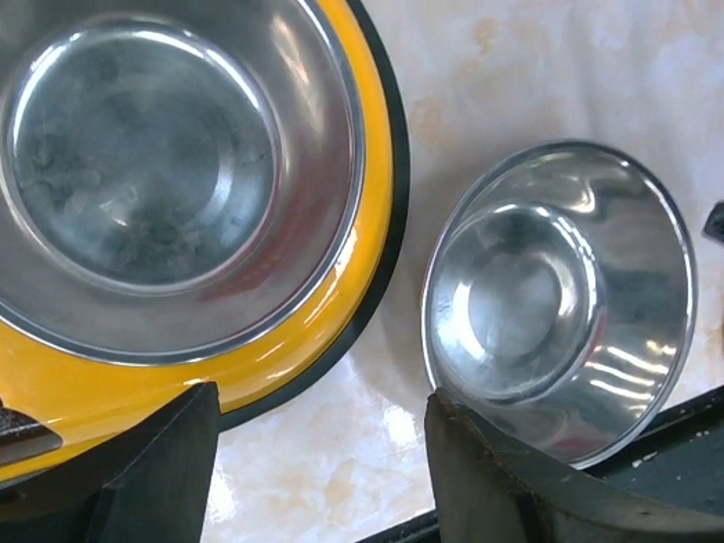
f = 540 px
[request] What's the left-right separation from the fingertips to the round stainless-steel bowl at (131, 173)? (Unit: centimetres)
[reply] 7.1 centimetres left
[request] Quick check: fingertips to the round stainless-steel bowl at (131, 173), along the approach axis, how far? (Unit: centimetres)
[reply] Roughly 9.5 centimetres
